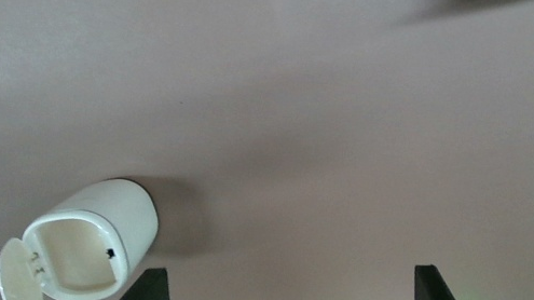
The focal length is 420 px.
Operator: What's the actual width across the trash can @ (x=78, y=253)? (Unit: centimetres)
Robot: 13.5
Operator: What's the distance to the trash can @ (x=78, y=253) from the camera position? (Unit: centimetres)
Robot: 58.1
